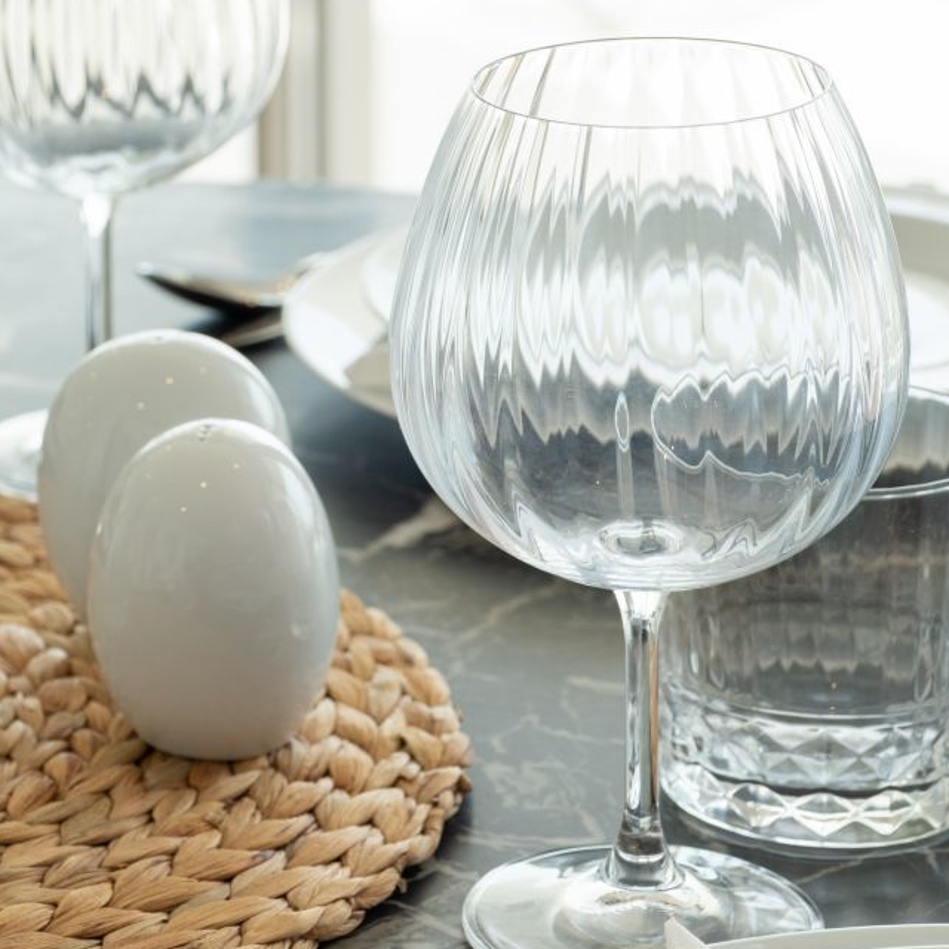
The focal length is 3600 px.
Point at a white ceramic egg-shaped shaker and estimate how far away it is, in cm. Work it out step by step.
Pixel: (215, 592)
Endpoints: (211, 421), (215, 758)
Size in the image = sqrt((215 - 211)^2 + (758 - 421)^2) = 337 px
True size: about 7.8 cm
Distance from the camera = focal length * true size / size in the image = 3600 * 7.8 / 337 = 83.3 cm
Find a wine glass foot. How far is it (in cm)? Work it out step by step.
Pixel: (614, 915)
Endpoints: (463, 924), (810, 900)
Size in the image = sqrt((810 - 463)^2 + (924 - 900)^2) = 348 px
True size: about 7.5 cm
Distance from the camera = focal length * true size / size in the image = 3600 * 7.5 / 348 = 77.6 cm
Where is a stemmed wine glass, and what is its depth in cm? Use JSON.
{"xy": [647, 395], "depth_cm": 71.9}
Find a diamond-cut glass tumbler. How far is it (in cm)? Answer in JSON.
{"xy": [853, 659], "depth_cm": 82.2}
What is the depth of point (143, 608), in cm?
83.9
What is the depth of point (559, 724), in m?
0.883
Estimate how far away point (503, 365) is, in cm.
72.1
